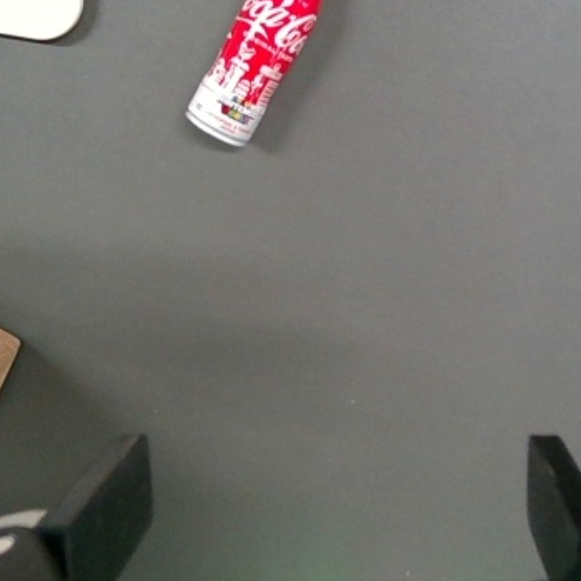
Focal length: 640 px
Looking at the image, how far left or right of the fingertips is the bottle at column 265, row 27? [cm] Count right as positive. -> -6.8
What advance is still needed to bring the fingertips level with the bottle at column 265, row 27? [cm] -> 32.4
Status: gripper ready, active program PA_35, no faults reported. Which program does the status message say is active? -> The active program is PA_35.
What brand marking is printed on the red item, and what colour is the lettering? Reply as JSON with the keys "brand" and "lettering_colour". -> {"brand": "Coca-Cola", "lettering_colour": "white"}
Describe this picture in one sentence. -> A red and white Coca-Cola can lies on a plain grey surface, with dark gripper fingers at the lower corners and parts of a white object and a brown object at the left edge.
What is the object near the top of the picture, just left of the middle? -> A drink can
